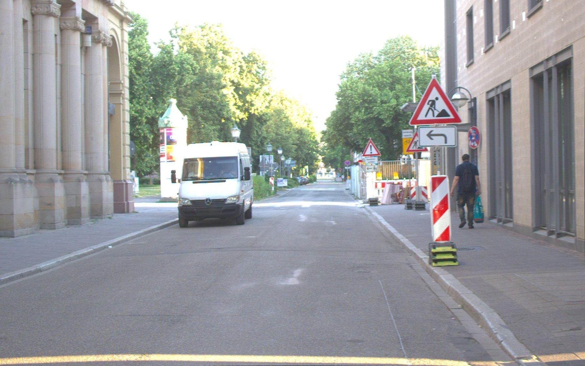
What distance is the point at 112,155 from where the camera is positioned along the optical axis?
33249 mm

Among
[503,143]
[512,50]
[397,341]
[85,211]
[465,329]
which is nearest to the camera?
[397,341]

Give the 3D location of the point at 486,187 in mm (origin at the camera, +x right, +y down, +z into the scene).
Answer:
(4718, 184, 25162)

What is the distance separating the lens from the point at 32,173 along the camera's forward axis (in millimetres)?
24519

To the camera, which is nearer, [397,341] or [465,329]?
[397,341]

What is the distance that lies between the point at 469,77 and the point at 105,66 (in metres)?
11.4

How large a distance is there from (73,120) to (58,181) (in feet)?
11.4

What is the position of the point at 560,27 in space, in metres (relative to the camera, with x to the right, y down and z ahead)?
(4.90, -2.73, 18.94)

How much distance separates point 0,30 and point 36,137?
397cm

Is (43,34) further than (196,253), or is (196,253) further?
(43,34)

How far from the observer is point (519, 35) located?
23.3 m

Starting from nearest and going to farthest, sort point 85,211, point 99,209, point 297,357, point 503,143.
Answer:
1. point 297,357
2. point 503,143
3. point 85,211
4. point 99,209

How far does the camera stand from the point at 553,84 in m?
19.5

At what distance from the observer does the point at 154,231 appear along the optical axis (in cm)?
2742

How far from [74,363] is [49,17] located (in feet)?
65.9

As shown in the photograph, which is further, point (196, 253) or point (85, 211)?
point (85, 211)

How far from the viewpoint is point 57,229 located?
88.1 feet

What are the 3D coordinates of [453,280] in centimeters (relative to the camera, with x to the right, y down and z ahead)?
(220, 135, 1412)

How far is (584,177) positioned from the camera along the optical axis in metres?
17.2

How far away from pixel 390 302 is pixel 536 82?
10.4m

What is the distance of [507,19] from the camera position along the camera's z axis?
24.9 metres

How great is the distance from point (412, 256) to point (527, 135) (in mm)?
4951

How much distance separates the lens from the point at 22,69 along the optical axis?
23.8 meters
